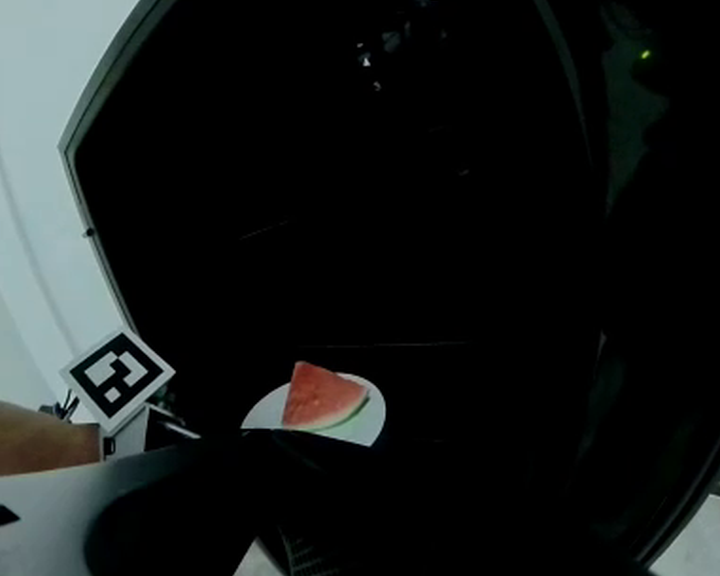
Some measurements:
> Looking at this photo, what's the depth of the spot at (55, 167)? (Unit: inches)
About 14.2 inches
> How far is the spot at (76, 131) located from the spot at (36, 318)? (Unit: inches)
About 20.4 inches
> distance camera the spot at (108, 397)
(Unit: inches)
About 5.4 inches
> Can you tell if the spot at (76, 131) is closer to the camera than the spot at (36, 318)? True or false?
True
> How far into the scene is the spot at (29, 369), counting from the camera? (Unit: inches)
About 13.2 inches
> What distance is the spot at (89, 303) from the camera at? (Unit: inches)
About 17.1 inches
